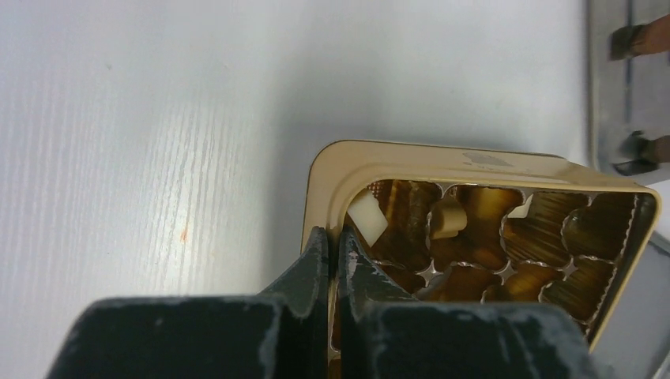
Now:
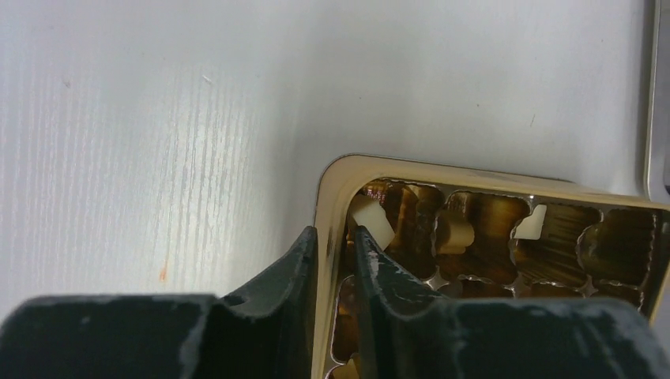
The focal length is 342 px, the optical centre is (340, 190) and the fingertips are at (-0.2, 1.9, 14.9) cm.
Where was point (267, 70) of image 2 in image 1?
[273, 60]
